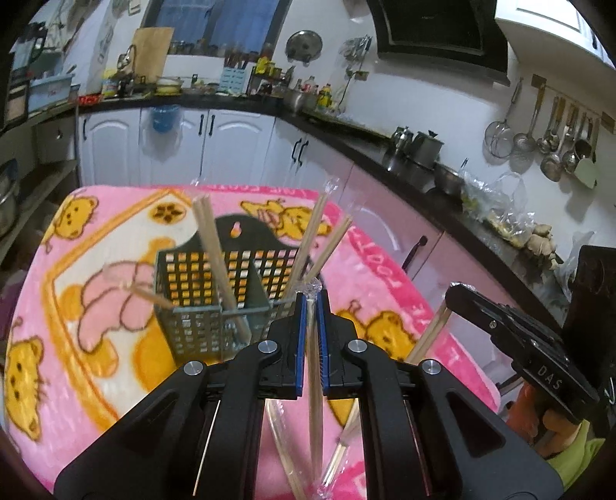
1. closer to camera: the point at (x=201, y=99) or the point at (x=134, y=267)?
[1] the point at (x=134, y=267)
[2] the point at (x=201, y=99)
1
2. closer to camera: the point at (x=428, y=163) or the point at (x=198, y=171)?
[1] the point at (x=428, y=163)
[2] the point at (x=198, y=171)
1
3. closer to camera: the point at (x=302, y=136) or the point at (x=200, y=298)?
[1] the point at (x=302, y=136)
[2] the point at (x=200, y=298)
2
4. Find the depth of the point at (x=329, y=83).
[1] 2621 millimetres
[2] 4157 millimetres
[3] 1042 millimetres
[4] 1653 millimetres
4
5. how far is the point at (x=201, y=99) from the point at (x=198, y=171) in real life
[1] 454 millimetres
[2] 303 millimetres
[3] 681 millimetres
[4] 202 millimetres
1
